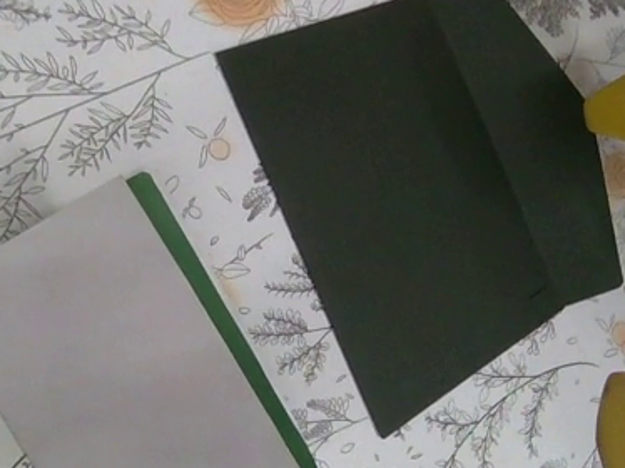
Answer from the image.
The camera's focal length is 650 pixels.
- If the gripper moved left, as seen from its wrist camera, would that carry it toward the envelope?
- no
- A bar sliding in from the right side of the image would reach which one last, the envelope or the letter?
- the letter
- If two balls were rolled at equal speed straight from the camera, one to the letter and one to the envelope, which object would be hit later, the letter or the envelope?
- the envelope
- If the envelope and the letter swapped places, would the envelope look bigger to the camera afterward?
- yes
